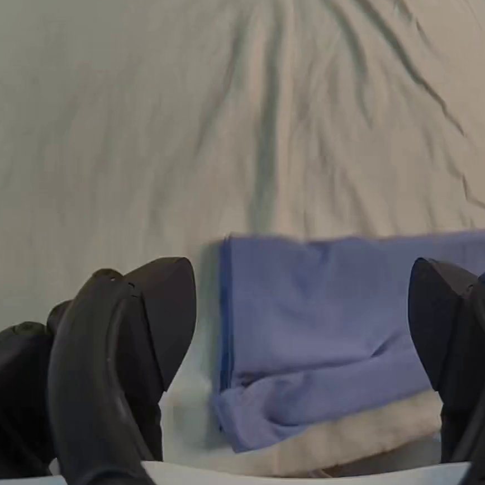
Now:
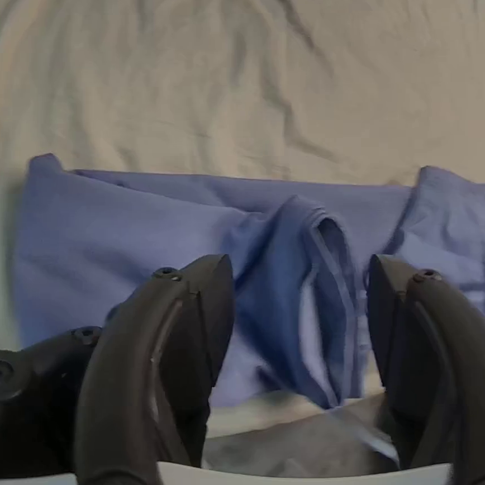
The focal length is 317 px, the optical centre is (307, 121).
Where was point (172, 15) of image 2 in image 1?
[384, 118]
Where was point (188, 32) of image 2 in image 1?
[398, 130]
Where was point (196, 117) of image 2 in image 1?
[421, 191]
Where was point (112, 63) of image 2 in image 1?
[363, 157]
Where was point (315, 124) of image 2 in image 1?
[478, 187]
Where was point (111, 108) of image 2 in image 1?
[374, 191]
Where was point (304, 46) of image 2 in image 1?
[457, 132]
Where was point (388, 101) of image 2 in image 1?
out of view
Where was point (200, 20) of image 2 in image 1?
[401, 121]
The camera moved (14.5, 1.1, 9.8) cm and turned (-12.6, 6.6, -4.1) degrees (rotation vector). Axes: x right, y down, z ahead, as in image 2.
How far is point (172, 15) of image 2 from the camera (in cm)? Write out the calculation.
Same point in image 1: (384, 118)
Lens distortion: too large to triangulate
Depth by eye: about 21.4 cm
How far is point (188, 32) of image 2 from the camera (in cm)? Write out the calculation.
Same point in image 1: (398, 130)
Lens distortion: too large to triangulate
Depth by eye: about 21.8 cm
